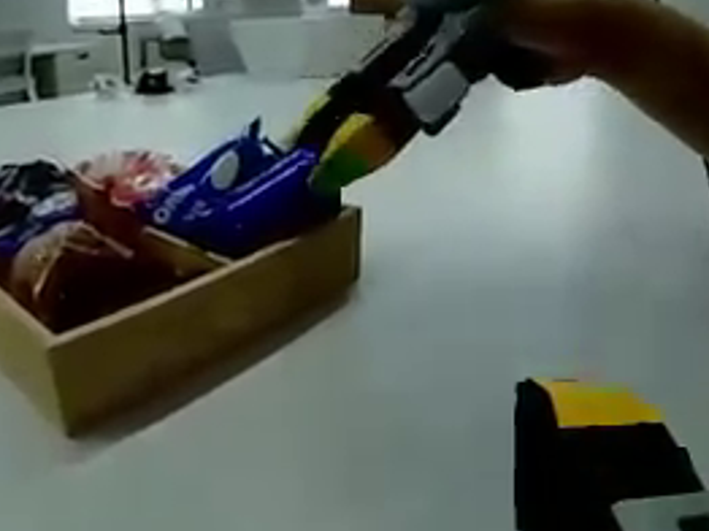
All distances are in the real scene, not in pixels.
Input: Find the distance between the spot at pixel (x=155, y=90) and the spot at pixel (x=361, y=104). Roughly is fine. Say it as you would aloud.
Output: ninety centimetres
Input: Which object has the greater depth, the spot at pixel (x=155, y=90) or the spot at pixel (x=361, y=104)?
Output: the spot at pixel (x=155, y=90)
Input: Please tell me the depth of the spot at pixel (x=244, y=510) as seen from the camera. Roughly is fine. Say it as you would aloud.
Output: nineteen centimetres
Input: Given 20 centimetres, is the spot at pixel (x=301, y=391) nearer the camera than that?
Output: no
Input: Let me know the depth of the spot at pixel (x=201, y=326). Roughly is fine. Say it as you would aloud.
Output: twenty-five centimetres
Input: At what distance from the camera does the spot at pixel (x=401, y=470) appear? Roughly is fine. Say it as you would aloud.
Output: twenty-one centimetres
